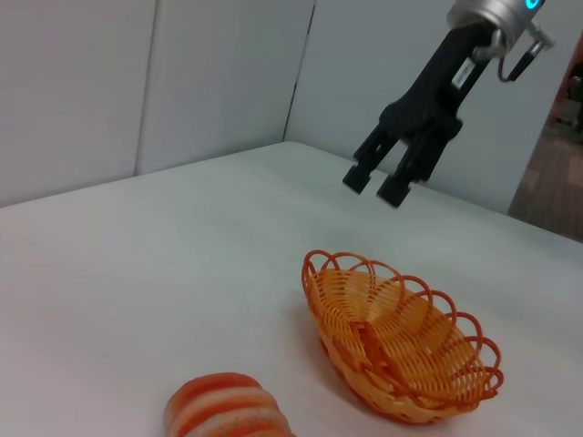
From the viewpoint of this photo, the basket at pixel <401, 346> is 0.39 m away.
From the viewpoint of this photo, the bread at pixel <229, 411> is 0.26 m away.
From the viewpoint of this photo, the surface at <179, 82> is 0.63 m away.
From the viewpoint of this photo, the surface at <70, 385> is 0.31 m away.
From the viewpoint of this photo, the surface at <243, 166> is 0.75 m away.
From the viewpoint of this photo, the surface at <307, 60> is 0.90 m away.
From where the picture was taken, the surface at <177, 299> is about 0.41 m away.
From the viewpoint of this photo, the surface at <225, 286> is 0.45 m away.
